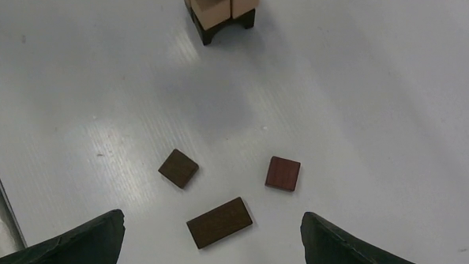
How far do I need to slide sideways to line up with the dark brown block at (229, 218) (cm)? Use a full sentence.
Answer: The off-center distance of the dark brown block at (229, 218) from the gripper centerline is 1.1cm to the right.
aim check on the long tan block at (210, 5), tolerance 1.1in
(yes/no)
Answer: yes
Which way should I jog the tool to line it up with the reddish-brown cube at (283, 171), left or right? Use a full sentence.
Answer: Horizontally, the reddish-brown cube at (283, 171) is offset from the gripper to the right.
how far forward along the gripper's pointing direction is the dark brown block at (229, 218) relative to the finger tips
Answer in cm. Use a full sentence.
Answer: The along-axis distance from the fingertips to the dark brown block at (229, 218) works out to 8.5cm.
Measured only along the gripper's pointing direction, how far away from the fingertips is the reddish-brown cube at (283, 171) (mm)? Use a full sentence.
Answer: The reddish-brown cube at (283, 171) lies ahead of the gripper tips, along the gripper axis, by 123mm.
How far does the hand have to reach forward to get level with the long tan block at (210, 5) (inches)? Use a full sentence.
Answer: The remaining forward travel before the fingers are even with the long tan block at (210, 5) is 8.7in.
